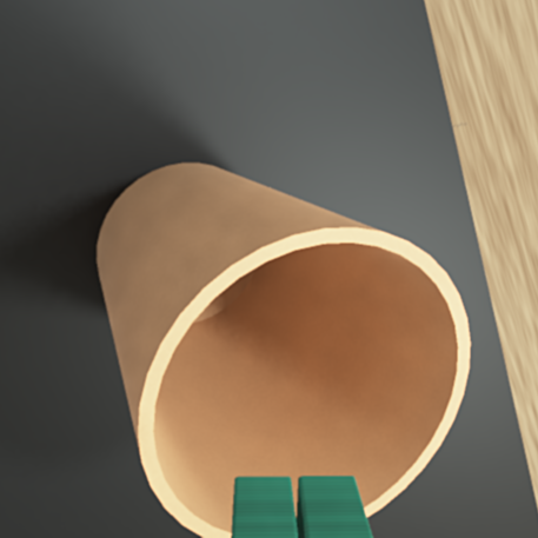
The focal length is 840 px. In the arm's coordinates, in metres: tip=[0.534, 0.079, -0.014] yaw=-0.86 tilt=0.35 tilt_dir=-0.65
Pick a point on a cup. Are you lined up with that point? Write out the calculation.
Cup: pixel (273, 341)
Spot straight below the gripper: (149, 288)
Error right in the image ≈ 0.042 m
Error up in the image ≈ -0.037 m
Image right, in the arm's axes = (cos(yaw), sin(yaw)) = (cos(-0.86), sin(-0.86)) = (0.652, -0.758)
Image up, in the arm's axes = (-sin(yaw), cos(yaw)) = (0.758, 0.652)
Move = error right · image right + error up · image up = 0.042 · (0.652, -0.758) + (-0.037) · (0.758, 0.652) = (-0.001, -0.056) m
Target = tip + move = (0.534, 0.079) + (-0.001, -0.056) = (0.533, 0.023) m
Distance to move = √((-0.001)² + (-0.056)²) = 0.056 m
Lined up (within 0.02 m)? 0.056 ≥ 0.02, so no
